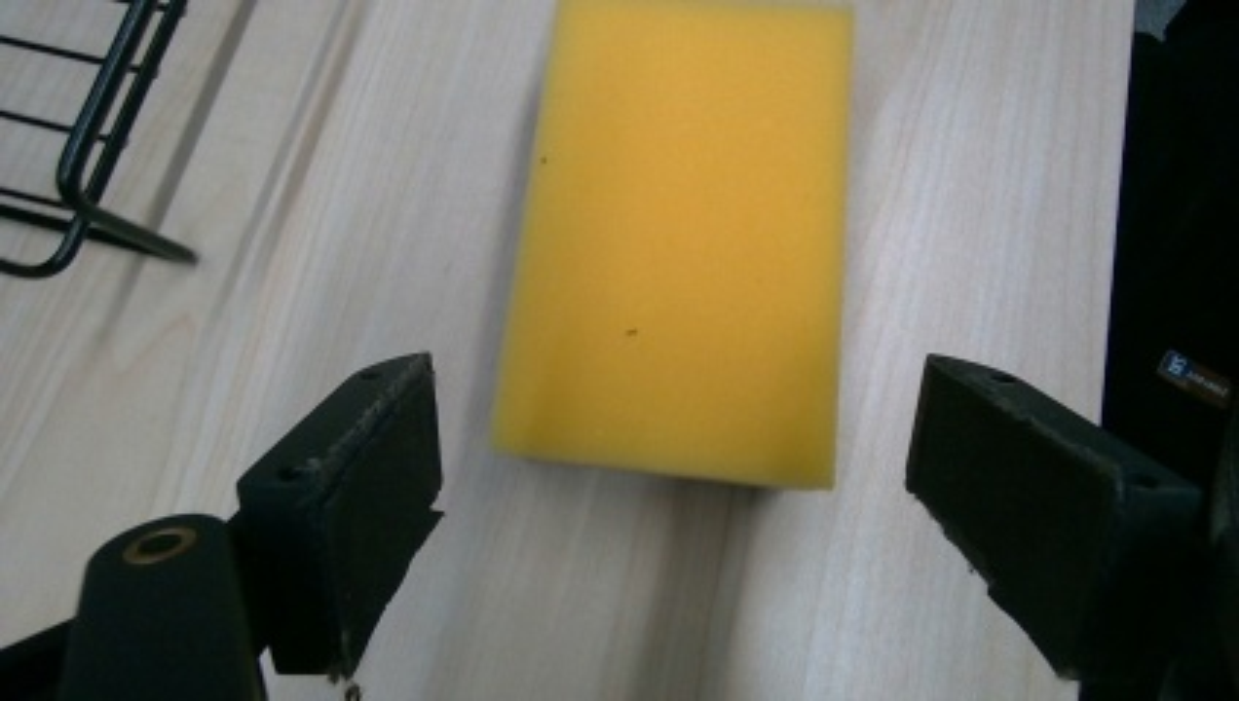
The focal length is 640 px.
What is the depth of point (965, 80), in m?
0.178
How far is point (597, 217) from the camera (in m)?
0.135
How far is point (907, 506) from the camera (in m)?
0.155
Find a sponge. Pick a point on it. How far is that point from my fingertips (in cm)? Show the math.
Where the fingertips would meet: pixel (673, 393), depth ≈ 11.4 cm
Sponge: pixel (679, 232), depth ≈ 13.4 cm
Ahead = object depth − fingertip depth = 13.4 − 11.4 = 2.0 cm
Right of the fingertips ≈ 0.3 cm
Down from the fingertips ≈ -3.3 cm
Total distance = √(ahead² + right² + down²) = √(2.0² + 0.3² + (-3.3)²) = 3.9 cm
